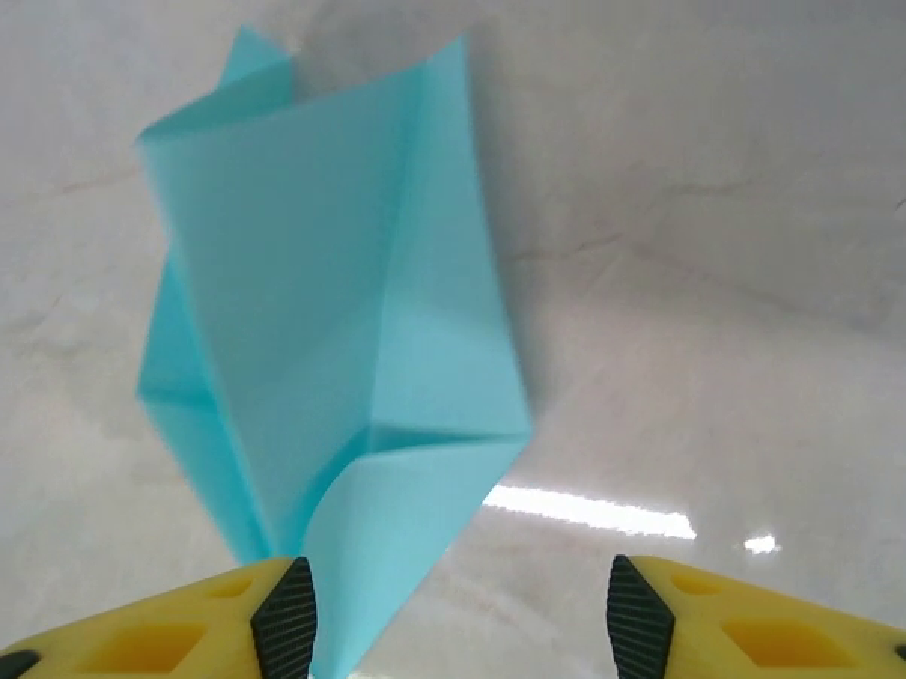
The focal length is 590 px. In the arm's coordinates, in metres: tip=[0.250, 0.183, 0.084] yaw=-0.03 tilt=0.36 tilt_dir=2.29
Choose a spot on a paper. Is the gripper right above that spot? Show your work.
Paper: at (331, 390)
Where the gripper would land: (526, 437)
Error right in the picture ≈ -0.050 m
Error up in the picture ≈ 0.015 m
Picture right, in the arm's axes = (cos(yaw), sin(yaw)) = (cos(-0.03), sin(-0.03)) = (1.000, -0.030)
Picture up, in the arm's axes = (-sin(yaw), cos(yaw)) = (0.030, 1.000)
Move = error right × picture right + error up × picture up = -0.050 × (1.000, -0.030) + 0.015 × (0.030, 1.000) = (-0.050, 0.017) m
Goal = tip + move = (0.250, 0.183) + (-0.050, 0.017) = (0.200, 0.200) m
Distance to move = √((-0.050)² + 0.017²) = 0.053 m
Lined up (within 0.02 m)? 0.053 ≥ 0.02, so no
